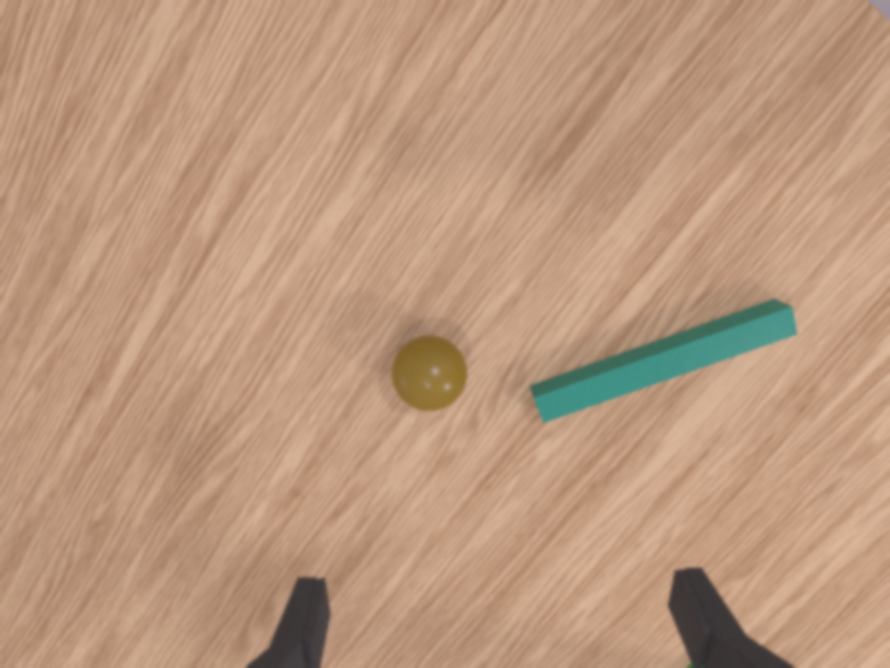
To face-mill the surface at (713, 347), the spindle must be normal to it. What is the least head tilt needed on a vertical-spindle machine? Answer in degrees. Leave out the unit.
0
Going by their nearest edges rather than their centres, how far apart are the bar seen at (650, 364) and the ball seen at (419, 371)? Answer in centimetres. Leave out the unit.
4
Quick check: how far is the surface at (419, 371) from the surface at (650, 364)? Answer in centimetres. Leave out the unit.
13
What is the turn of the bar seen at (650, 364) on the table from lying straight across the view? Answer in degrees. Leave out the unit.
20
